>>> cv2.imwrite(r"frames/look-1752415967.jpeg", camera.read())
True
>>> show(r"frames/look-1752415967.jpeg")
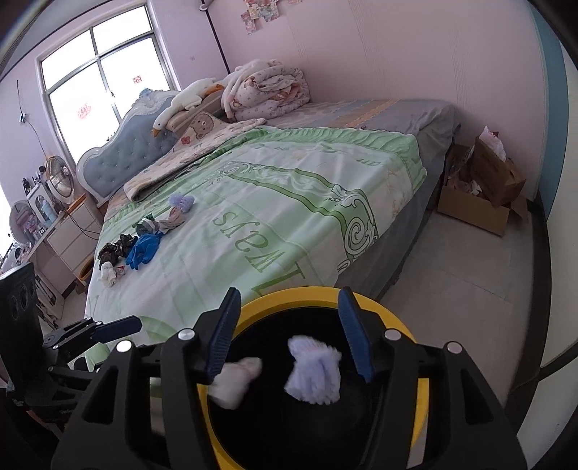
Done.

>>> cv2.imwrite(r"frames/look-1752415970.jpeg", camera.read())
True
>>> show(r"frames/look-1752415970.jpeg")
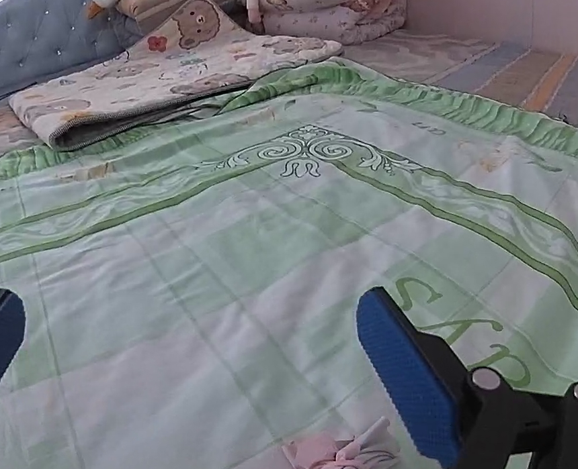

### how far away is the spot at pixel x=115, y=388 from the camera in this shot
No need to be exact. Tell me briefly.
Depth: 29 cm.

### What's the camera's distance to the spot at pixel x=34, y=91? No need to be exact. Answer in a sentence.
I'd estimate 121 cm.

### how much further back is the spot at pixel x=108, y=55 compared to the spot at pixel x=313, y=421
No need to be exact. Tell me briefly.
154 cm.

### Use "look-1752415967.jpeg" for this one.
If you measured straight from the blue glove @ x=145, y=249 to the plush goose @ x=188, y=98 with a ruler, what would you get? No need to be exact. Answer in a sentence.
The distance is about 181 cm.

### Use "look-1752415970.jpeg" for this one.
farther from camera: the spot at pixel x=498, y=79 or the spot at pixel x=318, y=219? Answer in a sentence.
The spot at pixel x=498, y=79 is more distant.

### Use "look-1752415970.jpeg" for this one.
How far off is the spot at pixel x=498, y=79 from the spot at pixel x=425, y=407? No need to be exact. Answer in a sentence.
I'd say 111 cm.

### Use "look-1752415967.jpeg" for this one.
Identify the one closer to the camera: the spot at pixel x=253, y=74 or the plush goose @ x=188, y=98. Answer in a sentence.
I'd say the spot at pixel x=253, y=74.

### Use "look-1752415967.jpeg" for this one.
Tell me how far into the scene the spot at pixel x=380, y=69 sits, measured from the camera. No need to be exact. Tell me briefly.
108 cm, roughly.

